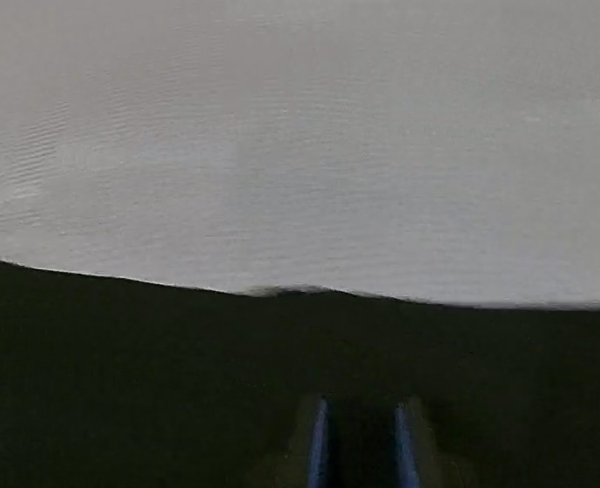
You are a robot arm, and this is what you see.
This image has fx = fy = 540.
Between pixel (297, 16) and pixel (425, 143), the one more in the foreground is pixel (425, 143).
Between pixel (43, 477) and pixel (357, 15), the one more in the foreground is pixel (43, 477).
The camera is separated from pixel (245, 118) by 213 mm.
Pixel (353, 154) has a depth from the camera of 189 mm.
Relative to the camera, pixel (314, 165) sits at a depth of 191 mm.
